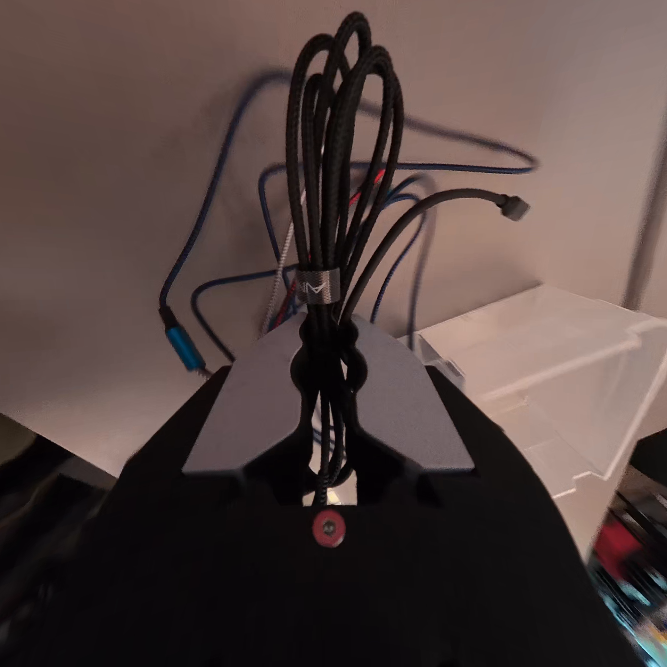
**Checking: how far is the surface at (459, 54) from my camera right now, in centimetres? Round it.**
17 centimetres.

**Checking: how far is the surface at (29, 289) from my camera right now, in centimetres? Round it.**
19 centimetres.

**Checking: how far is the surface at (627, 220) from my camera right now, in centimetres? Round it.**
25 centimetres.

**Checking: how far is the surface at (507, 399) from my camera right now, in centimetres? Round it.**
36 centimetres.

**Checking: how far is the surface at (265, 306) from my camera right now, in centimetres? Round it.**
23 centimetres.

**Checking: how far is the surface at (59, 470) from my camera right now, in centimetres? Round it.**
44 centimetres.

